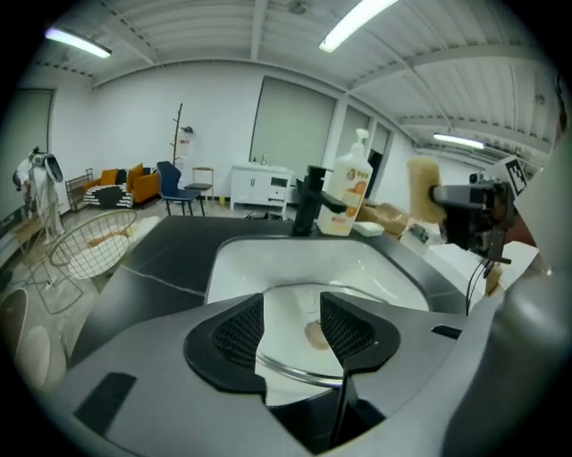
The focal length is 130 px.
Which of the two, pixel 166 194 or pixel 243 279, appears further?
pixel 166 194

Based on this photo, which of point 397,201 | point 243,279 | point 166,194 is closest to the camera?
point 243,279

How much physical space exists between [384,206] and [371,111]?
2.434m

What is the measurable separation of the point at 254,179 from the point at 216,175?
87.1cm

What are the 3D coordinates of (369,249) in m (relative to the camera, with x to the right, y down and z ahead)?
(0.245, 0.072, 0.392)

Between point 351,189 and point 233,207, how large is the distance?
2320 millimetres

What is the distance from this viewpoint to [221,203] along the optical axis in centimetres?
243.9

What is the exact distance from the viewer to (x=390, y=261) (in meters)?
0.337

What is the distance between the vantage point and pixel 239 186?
2.145 metres

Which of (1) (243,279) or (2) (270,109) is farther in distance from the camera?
(2) (270,109)

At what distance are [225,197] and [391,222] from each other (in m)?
3.256

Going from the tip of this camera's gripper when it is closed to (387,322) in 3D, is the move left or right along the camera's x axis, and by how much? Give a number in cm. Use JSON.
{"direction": "right", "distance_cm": 3.4}

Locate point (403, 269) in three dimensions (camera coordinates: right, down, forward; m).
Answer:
(0.314, 0.120, 0.310)

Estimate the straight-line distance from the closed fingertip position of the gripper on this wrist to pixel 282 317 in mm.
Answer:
228

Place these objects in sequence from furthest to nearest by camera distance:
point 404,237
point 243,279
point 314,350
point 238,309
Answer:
point 404,237
point 243,279
point 314,350
point 238,309

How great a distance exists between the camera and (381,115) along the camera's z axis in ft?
8.285

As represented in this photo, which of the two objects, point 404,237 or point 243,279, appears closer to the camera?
point 243,279

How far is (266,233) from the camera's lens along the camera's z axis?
34.1 cm

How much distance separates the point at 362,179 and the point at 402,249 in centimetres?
31.9

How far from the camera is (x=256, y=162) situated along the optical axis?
2.518 meters

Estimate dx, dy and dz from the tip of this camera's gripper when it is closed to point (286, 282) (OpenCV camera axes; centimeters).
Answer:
(-2.4, 10.6, 26.0)

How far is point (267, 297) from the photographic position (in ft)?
1.039

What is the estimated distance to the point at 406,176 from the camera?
3.487 metres

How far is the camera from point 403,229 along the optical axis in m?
2.192

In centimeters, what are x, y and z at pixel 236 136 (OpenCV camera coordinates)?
(-104.6, -171.5, 217.1)

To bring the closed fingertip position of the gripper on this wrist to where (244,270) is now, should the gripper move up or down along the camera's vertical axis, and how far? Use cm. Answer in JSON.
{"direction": "down", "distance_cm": 5.3}

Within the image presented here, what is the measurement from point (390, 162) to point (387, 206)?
1725 millimetres
